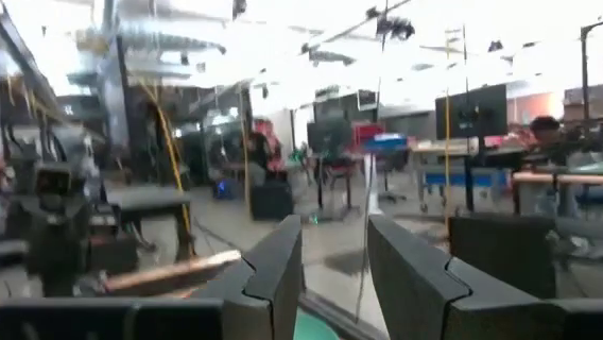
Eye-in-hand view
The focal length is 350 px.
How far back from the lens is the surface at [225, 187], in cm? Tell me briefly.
Around 541 centimetres.
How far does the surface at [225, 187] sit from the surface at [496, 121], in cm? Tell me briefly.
~386 centimetres
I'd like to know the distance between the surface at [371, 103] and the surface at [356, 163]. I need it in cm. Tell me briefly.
They're about 91 centimetres apart.
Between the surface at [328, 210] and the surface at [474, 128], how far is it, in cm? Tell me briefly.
Best guess: 243 centimetres.
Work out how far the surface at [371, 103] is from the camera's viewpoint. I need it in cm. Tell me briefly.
Depth: 506 centimetres.
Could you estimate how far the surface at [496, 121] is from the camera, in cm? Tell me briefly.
That's 291 centimetres.
